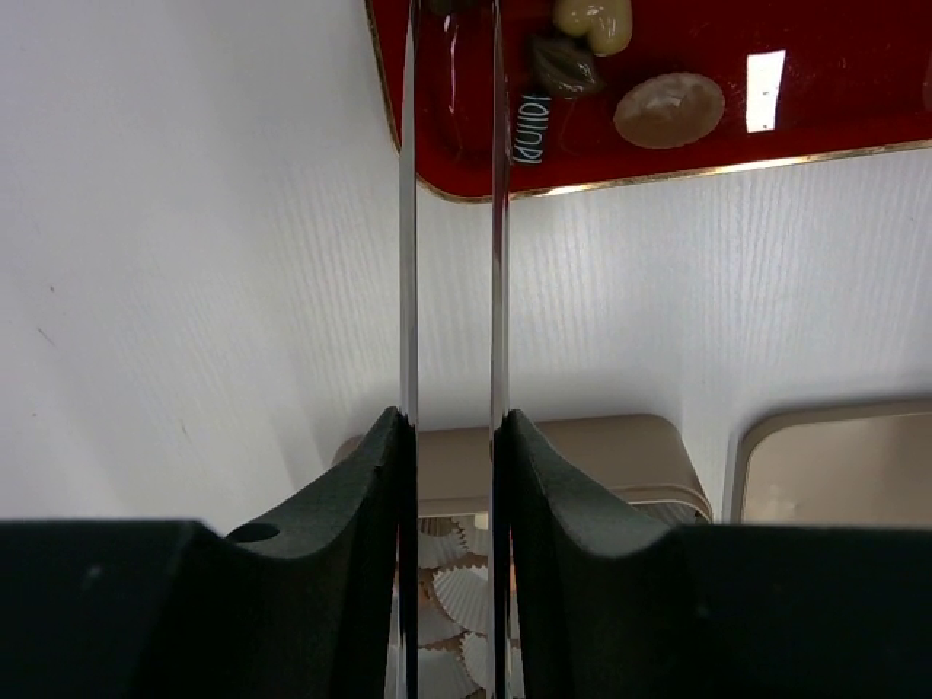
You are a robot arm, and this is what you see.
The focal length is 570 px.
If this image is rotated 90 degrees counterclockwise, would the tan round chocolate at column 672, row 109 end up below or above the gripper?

Above

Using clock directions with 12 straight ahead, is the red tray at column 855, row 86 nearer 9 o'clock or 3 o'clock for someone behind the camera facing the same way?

3 o'clock

